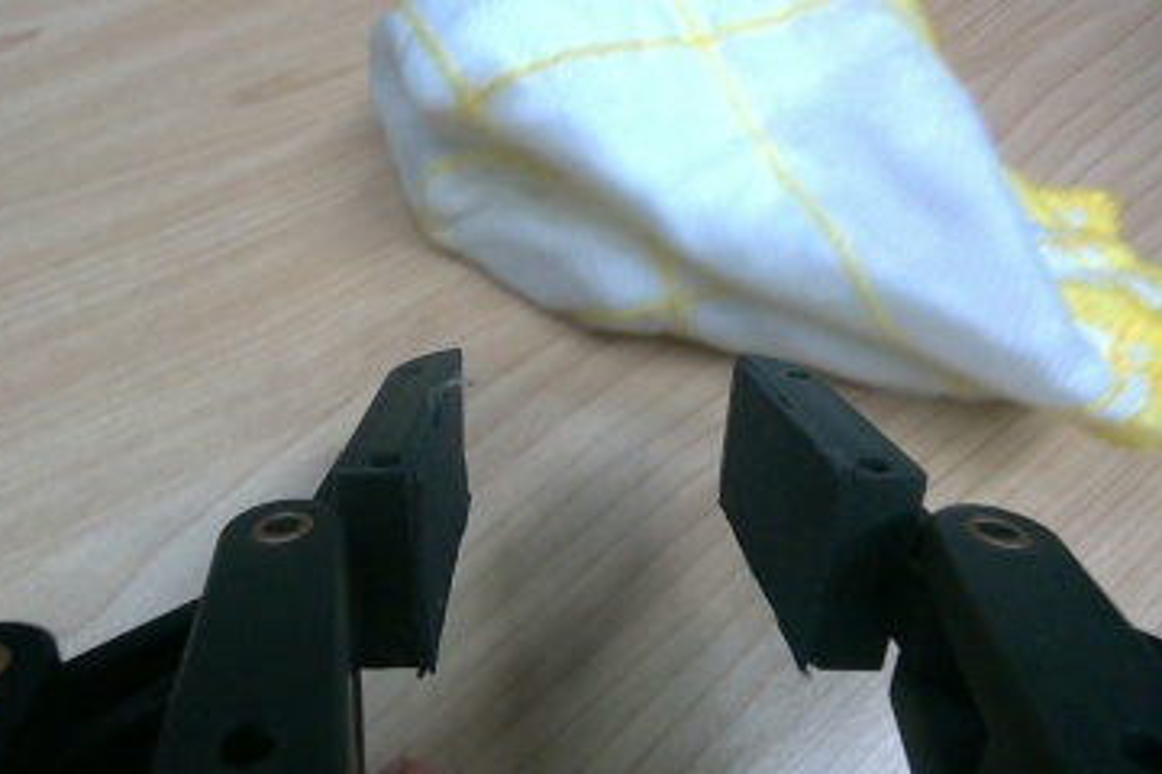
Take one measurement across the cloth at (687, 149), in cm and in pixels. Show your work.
Actual size ≈ 15.5 cm
Endpoints: (372, 79), (1131, 249)
Size in pixels = √((1131 − 372)² + (249 − 79)²) = 778 px
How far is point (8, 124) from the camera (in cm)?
17.1
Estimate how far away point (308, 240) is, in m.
0.155
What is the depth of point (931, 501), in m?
0.128
